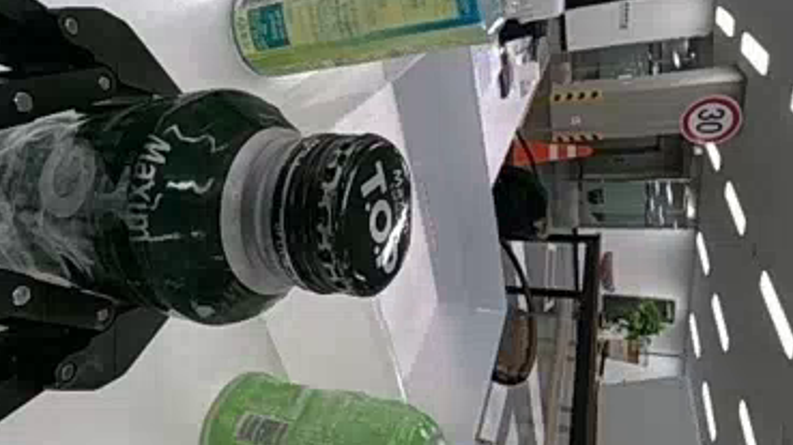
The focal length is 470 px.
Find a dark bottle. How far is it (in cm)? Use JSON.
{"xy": [170, 205], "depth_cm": 9.3}
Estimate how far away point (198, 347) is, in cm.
24.7
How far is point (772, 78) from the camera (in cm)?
509.1
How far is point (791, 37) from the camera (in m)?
4.627
